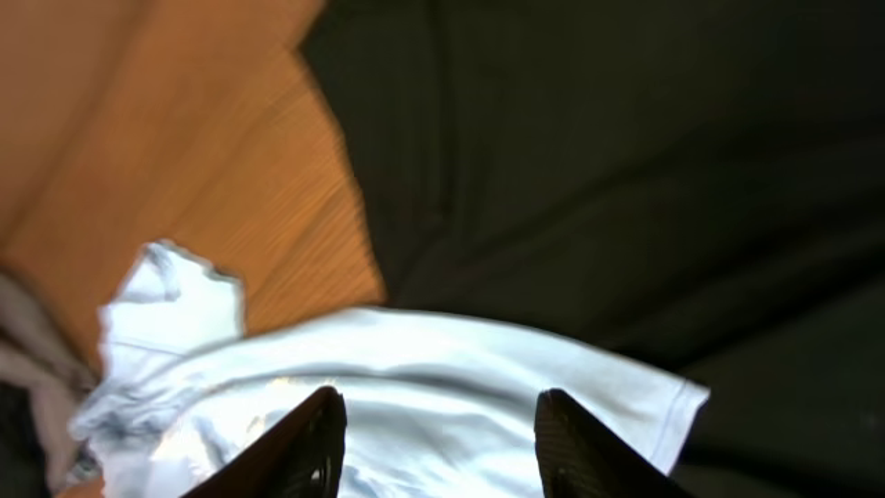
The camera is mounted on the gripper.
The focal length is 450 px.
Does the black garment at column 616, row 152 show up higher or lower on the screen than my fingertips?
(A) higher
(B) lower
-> A
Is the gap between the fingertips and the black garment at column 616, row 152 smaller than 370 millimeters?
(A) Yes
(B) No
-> A
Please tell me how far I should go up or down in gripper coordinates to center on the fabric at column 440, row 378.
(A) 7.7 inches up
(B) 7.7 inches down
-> B
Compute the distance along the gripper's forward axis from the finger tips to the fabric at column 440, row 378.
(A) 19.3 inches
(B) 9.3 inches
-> B
